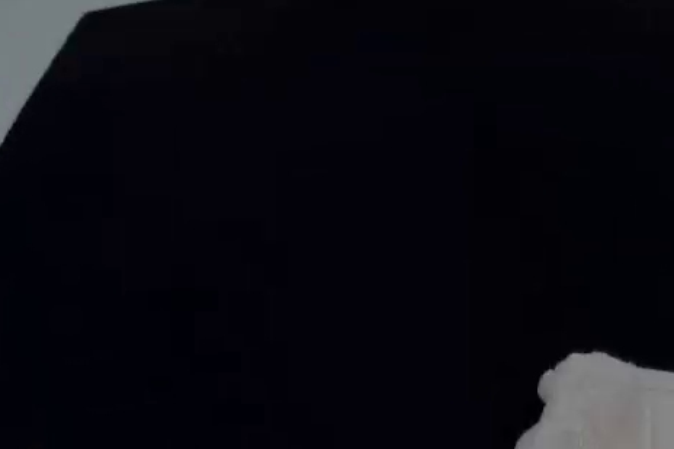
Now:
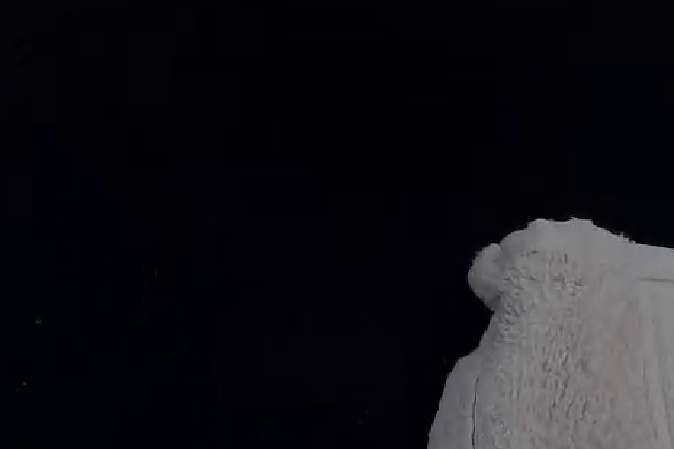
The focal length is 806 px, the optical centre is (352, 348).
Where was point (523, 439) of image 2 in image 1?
out of view
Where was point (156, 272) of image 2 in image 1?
[358, 387]
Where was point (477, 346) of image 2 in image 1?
[540, 429]
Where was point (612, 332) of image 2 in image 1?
[619, 418]
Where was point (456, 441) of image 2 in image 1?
out of view
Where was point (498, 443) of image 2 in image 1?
out of view
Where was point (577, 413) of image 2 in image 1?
out of view
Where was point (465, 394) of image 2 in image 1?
out of view
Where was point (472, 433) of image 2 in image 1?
out of view
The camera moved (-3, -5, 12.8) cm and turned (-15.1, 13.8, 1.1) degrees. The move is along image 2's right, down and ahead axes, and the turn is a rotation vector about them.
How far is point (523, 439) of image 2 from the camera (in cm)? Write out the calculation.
Match in image 1: out of view, so can't triangulate
Estimated depth ≈ 16.2 cm
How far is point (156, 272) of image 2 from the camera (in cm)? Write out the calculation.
Match in image 1: (358, 387)
Lens distortion: too large to triangulate
Estimated depth ≈ 17.8 cm
